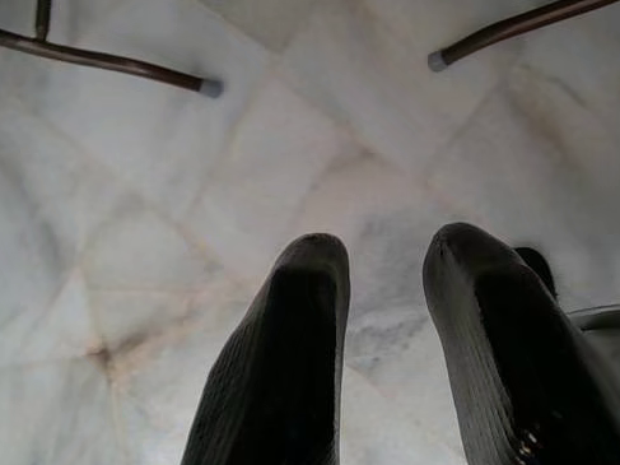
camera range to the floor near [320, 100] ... 72.8 cm
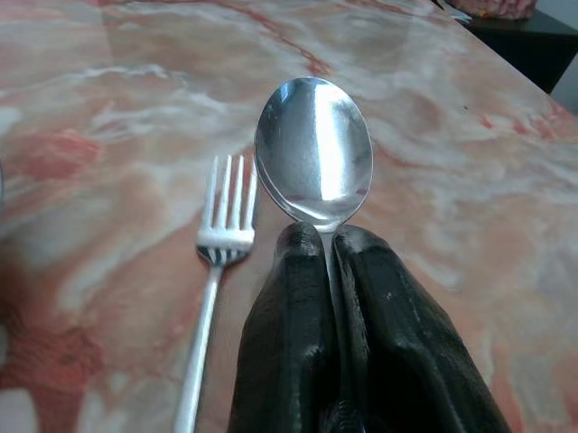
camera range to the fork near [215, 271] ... 14.1 cm
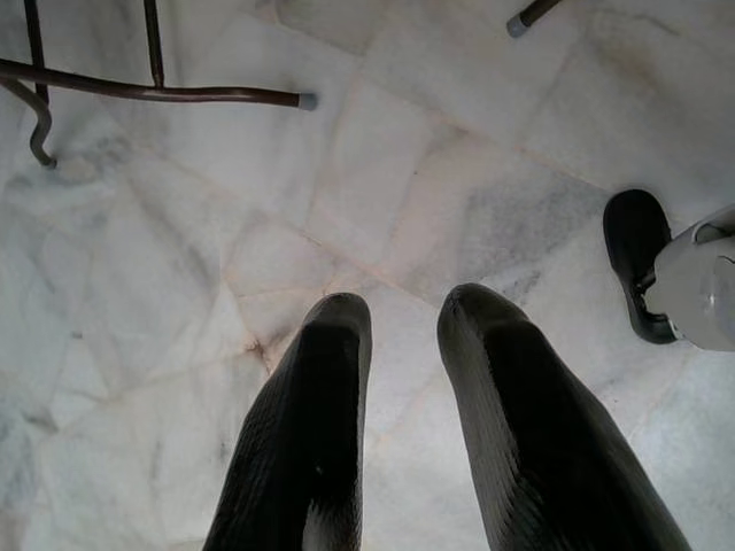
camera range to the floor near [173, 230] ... 89.2 cm
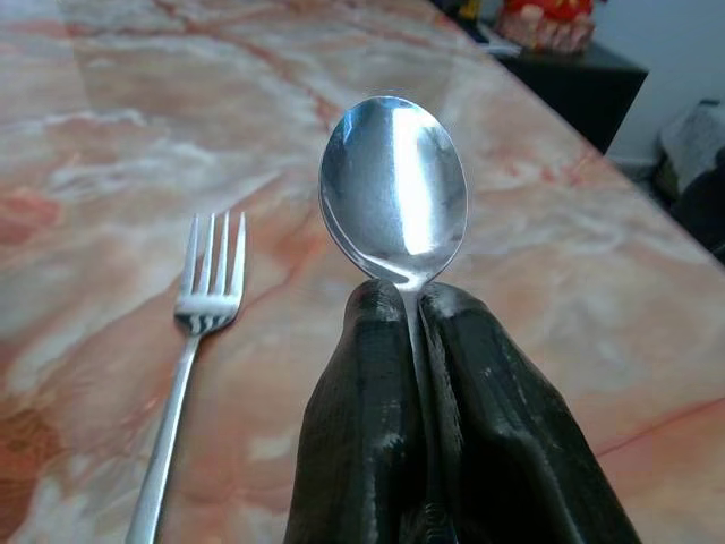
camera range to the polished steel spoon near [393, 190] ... 12.3 cm
